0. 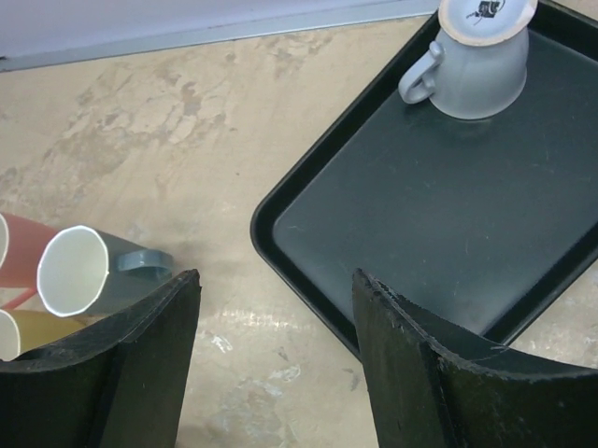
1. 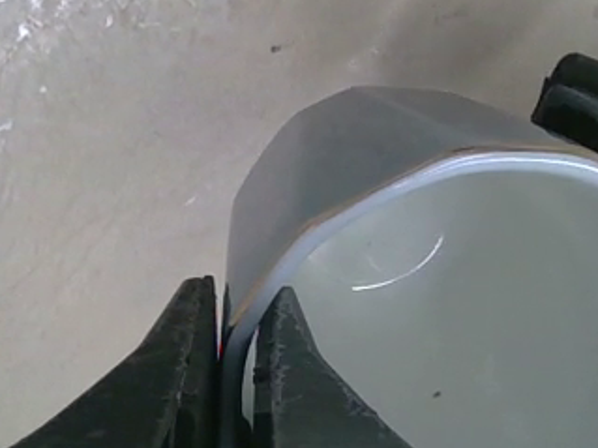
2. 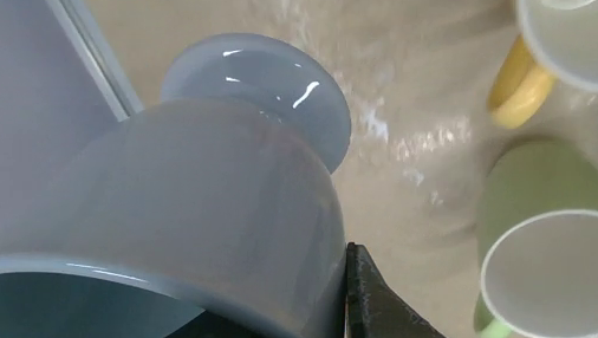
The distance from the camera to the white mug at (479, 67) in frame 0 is 326 millimetres.
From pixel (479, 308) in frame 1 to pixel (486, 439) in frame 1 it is 31 millimetres.
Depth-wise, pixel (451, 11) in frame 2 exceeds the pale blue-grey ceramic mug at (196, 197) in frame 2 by 191 millimetres.
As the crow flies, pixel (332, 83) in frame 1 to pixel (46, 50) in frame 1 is 102 millimetres.
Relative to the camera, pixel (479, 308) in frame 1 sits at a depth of 187 millimetres.
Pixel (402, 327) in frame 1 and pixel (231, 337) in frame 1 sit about 96 millimetres from each other.
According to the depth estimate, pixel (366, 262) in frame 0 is 386 millimetres from the camera.
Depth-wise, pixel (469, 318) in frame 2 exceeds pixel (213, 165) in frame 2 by 283 millimetres.
